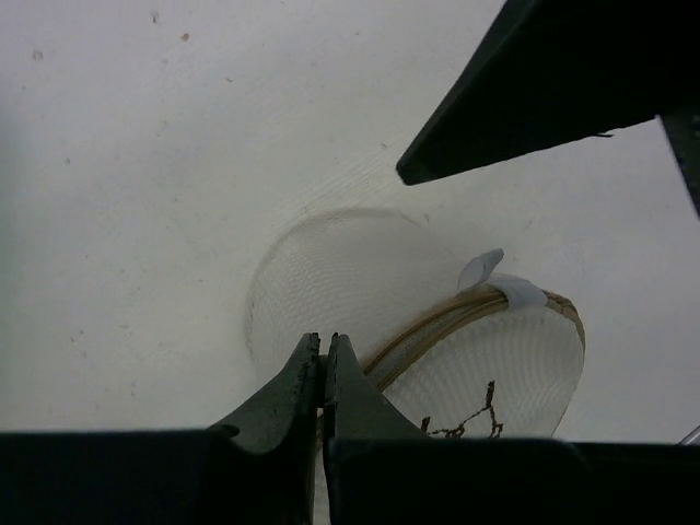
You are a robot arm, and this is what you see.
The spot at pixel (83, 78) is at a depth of 316 mm.
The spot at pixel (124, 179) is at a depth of 315 mm.
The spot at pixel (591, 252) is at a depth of 347 mm.
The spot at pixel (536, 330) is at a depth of 174 mm.
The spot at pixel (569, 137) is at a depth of 128 mm.
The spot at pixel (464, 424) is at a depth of 175 mm.
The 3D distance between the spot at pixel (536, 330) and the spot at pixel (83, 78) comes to 355 mm.
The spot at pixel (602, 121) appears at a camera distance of 122 mm.
